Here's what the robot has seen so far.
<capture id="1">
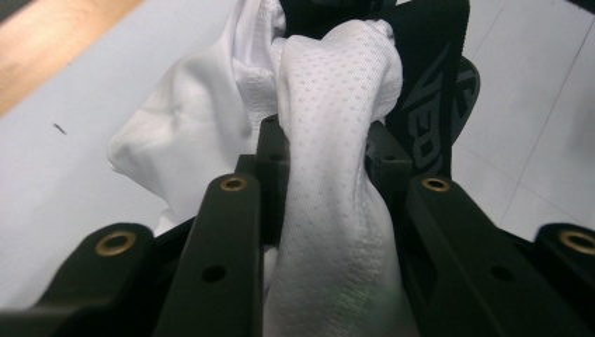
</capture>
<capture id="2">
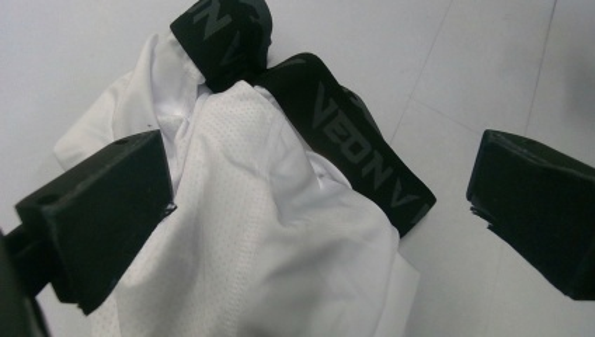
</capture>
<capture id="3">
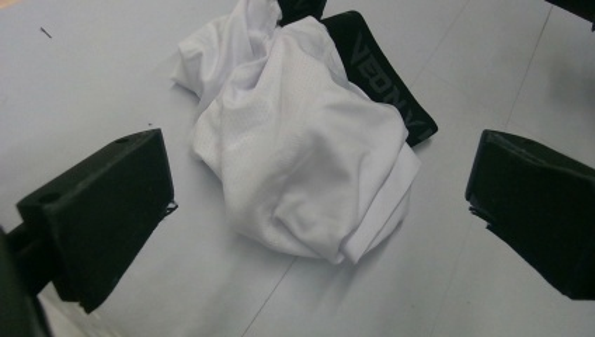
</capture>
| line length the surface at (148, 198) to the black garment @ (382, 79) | 213 mm |
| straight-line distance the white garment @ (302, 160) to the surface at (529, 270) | 187 mm |
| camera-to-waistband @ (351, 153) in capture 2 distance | 179 mm |
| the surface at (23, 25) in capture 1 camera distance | 292 mm |
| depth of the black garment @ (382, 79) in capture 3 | 244 mm |
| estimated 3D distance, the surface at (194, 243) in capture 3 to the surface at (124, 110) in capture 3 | 113 mm |
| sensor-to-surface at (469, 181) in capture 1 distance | 272 mm |
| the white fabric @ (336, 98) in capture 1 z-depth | 86 mm |
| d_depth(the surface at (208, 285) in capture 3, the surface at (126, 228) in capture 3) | 105 mm |
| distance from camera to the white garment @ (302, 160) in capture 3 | 164 mm |
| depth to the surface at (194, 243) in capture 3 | 184 mm |
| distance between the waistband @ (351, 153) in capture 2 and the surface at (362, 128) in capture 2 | 16 mm |
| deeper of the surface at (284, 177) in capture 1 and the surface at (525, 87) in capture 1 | the surface at (525, 87) in capture 1 |
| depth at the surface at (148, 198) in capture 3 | 77 mm |
